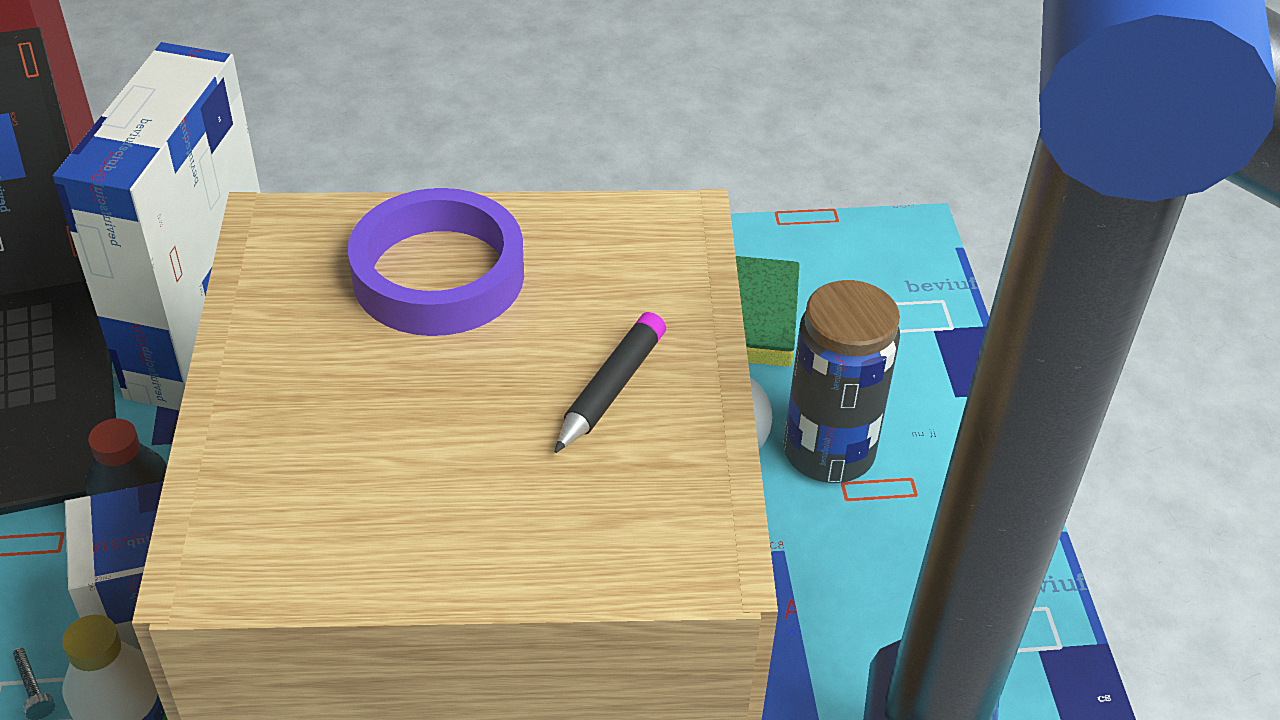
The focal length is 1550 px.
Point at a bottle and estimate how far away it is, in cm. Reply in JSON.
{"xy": [107, 675], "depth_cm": 89.5}
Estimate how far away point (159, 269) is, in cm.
111.3
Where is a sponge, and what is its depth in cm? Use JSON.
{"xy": [768, 308], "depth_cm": 127.7}
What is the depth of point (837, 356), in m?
1.083
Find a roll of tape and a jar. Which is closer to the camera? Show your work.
Roll of tape: at (438, 304), depth ≈ 83.4 cm
Jar: at (841, 380), depth ≈ 109.3 cm
Comparison: 83.4 < 109.3
Closer to the camera: roll of tape
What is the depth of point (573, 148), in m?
2.415
